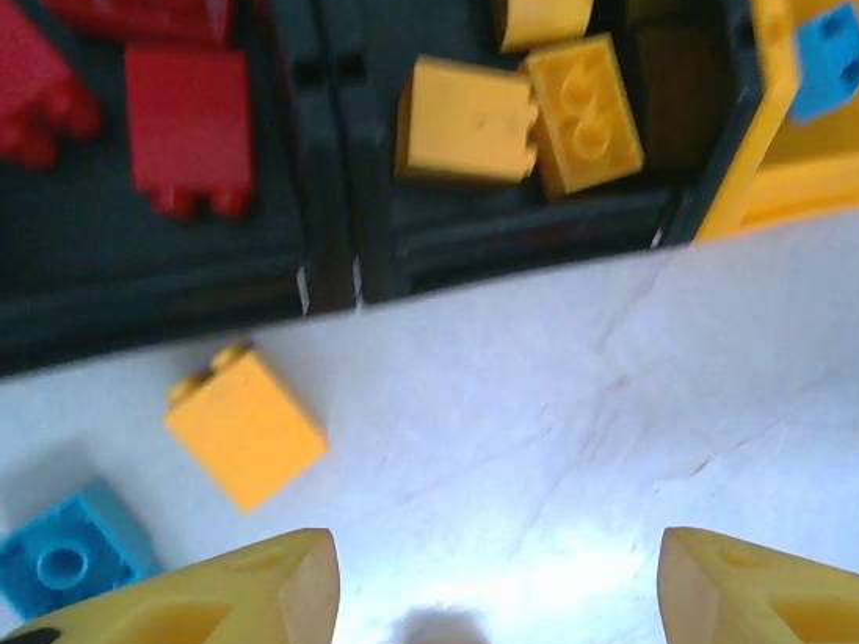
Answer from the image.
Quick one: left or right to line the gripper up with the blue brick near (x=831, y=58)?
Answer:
right
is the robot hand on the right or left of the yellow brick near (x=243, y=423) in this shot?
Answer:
right
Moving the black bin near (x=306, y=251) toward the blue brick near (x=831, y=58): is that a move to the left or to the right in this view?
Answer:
right
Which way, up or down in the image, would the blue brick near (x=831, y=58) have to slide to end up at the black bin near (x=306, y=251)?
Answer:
down
